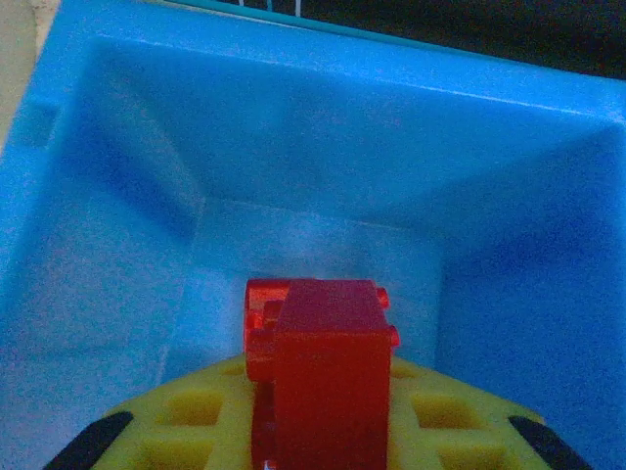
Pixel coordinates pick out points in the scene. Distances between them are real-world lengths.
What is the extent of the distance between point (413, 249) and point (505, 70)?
10.7 cm

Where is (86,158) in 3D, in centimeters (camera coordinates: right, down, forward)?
(-6.0, -2.0, 9.9)

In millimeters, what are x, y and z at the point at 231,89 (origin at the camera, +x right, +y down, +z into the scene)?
(-22, -40, 104)

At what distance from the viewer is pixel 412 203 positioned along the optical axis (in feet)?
0.514

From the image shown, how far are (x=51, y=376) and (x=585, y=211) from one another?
146 mm

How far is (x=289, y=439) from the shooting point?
6.2cm

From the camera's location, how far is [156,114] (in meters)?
0.122

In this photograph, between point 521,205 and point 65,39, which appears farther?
point 521,205

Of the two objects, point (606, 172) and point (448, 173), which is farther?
point (448, 173)

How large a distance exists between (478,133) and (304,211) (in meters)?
0.098

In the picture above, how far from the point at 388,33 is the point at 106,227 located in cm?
21.1

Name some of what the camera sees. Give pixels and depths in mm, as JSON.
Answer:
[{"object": "red brick", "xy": [328, 377], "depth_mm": 60}]

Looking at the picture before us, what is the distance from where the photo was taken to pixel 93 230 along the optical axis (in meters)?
0.108

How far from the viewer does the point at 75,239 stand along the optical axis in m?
0.101

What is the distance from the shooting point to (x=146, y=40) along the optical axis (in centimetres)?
9.1

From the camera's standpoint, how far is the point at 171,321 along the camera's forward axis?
176 mm

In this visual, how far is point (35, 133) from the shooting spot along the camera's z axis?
0.086m

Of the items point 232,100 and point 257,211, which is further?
point 257,211
